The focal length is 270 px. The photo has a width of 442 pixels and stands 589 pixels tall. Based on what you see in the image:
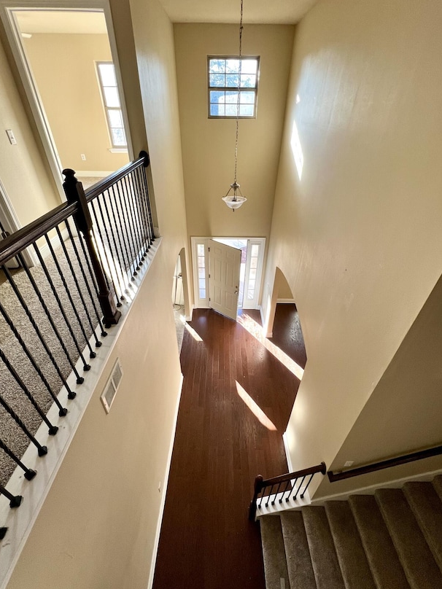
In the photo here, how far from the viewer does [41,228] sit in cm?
127

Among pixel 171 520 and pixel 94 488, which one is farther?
pixel 171 520

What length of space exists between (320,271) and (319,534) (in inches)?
104

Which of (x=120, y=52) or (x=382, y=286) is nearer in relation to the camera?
(x=382, y=286)

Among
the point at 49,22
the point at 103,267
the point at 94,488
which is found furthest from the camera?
the point at 49,22

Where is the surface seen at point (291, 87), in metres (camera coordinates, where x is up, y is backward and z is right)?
(3.13, -4.14, 1.07)

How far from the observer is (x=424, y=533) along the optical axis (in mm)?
2320

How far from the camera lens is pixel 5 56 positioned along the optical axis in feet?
8.07

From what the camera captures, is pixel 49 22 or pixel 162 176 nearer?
pixel 162 176

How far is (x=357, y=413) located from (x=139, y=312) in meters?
1.90

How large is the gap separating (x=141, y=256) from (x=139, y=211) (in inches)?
18.1

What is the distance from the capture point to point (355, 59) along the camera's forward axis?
6.76ft

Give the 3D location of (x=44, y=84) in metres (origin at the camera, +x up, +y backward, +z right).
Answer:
(3.92, -5.15, -3.30)

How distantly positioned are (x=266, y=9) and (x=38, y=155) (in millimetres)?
3317

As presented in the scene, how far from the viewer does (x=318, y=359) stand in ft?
9.31

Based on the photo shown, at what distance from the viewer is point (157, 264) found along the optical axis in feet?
10.4

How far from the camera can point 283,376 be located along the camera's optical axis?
504cm

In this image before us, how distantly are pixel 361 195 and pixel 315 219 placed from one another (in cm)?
100

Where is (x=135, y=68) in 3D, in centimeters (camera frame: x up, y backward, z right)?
(200, -242, -75)

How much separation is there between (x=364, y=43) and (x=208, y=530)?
4.87 meters

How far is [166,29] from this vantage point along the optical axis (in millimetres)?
3608

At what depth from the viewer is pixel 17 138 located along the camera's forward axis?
8.85 feet

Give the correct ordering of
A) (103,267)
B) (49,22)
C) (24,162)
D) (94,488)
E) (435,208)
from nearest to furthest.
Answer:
(435,208) → (94,488) → (103,267) → (24,162) → (49,22)
